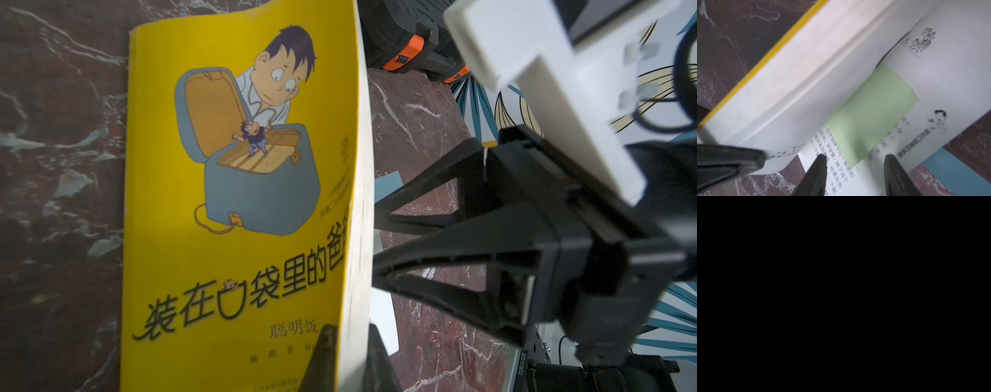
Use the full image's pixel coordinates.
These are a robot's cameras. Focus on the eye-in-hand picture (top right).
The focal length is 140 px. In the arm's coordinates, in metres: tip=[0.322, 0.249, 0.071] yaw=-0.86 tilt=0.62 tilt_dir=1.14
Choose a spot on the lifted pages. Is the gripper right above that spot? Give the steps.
Lifted pages: at (831, 34)
Where the gripper would land: (871, 136)
Offset right in the picture ≈ 0.007 m, after correcting for the viewing angle (in raw pixels, the point is left of the landing spot)
Offset up in the picture ≈ 0.060 m
Picture right, in the arm's axes = (cos(yaw), sin(yaw)) = (cos(-0.86), sin(-0.86)) = (0.652, -0.758)
Picture up, in the arm's axes = (-sin(yaw), cos(yaw)) = (0.758, 0.652)
Move = offset right × picture right + offset up × picture up = 0.007 × (0.652, -0.758) + 0.060 × (0.758, 0.652) = (0.050, 0.034) m
Target = tip + move = (0.322, 0.249) + (0.050, 0.034) = (0.372, 0.283) m
Length of the move = √(0.050² + 0.034²) = 0.060 m
Lined up (within 0.02 m)? 0.060 ≥ 0.02, so no
